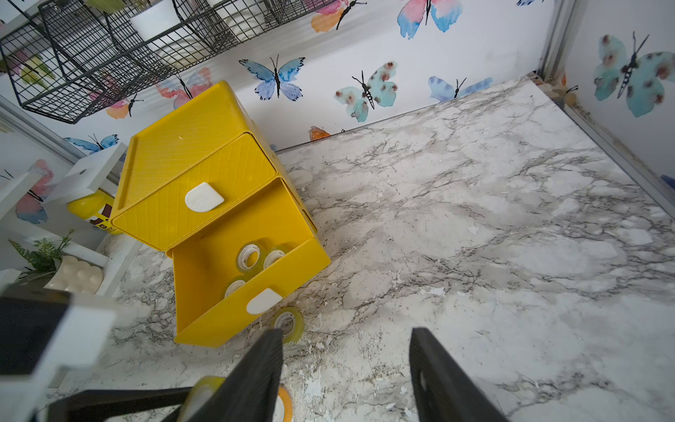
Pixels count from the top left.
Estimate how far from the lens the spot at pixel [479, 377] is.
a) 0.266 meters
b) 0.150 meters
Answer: a) 0.266 meters
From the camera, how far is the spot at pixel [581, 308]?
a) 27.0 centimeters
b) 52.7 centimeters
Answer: a) 27.0 centimeters
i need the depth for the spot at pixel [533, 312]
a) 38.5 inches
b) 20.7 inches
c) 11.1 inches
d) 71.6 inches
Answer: c) 11.1 inches
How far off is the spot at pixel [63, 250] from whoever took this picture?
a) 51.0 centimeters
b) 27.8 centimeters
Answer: a) 51.0 centimeters
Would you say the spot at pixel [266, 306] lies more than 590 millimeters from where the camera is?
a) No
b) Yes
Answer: a) No
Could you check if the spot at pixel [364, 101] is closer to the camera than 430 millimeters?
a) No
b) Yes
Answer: a) No
